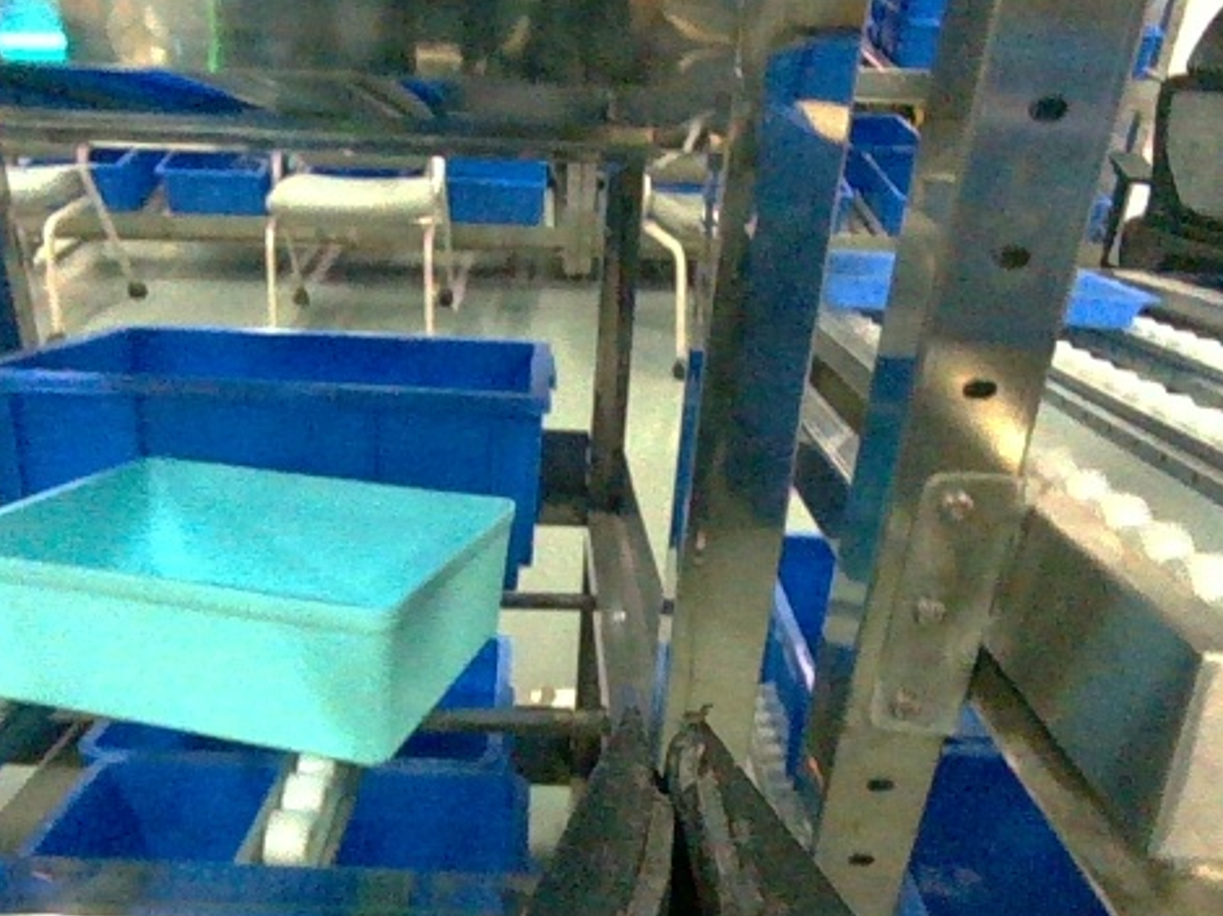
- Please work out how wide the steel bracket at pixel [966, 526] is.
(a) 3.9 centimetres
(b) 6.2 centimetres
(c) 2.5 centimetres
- (a)
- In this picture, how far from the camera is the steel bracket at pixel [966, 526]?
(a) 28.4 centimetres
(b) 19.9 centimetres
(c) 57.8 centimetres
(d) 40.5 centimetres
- (d)
